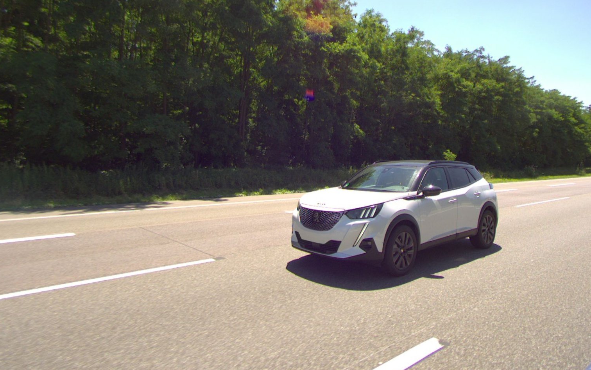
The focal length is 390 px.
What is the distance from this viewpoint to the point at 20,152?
67.3 ft

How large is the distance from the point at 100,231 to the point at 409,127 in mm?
31390

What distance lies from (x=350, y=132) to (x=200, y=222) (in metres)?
24.3

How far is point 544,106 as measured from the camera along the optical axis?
51.9m

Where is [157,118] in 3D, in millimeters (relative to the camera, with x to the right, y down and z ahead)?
(-6750, -3117, 18950)

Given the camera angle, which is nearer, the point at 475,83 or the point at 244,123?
the point at 244,123

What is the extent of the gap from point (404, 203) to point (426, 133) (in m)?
34.6

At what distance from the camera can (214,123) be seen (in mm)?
26293

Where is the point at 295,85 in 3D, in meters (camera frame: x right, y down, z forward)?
(0.02, -6.13, 24.44)

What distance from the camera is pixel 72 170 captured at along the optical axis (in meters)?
17.9

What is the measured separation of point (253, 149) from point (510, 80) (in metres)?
34.7

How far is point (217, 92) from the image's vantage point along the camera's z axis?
71.7 feet

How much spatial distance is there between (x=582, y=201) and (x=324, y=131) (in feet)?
55.4

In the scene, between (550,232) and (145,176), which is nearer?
(550,232)

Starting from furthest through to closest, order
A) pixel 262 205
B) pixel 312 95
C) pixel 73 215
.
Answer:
pixel 312 95
pixel 262 205
pixel 73 215

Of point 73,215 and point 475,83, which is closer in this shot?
point 73,215

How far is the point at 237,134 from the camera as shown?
81.3 ft

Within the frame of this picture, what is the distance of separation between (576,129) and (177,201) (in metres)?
65.0

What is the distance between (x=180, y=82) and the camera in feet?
70.0

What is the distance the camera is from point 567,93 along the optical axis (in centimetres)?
5672

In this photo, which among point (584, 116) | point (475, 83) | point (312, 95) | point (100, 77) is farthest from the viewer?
point (584, 116)

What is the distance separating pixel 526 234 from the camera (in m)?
8.11

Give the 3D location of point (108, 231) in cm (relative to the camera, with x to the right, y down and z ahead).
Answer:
(-411, 97, 862)
